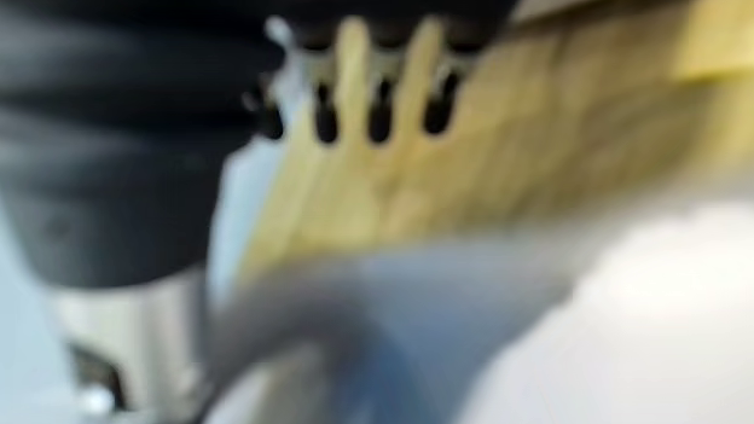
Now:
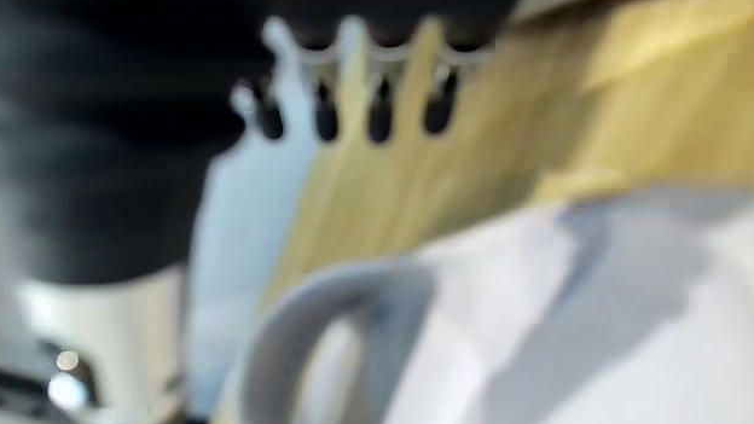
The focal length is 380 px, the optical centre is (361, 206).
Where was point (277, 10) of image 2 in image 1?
on the gripper
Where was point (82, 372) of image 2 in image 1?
on the gripper
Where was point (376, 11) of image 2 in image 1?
on the gripper
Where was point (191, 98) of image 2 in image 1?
on the gripper
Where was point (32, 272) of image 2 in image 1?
on the gripper
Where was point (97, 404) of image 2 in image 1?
on the gripper
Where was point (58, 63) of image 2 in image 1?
on the gripper
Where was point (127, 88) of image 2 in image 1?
on the gripper
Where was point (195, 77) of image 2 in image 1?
on the gripper
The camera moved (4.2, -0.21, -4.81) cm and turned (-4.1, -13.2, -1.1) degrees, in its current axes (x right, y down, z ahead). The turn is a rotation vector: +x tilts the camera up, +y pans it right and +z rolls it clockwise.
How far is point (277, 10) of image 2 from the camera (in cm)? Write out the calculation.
In image 1: it moves with the camera, so can't triangulate
Estimated depth ≈ 6.1 cm
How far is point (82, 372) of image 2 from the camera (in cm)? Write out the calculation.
In image 1: it moves with the camera, so can't triangulate
Estimated depth ≈ 8.7 cm
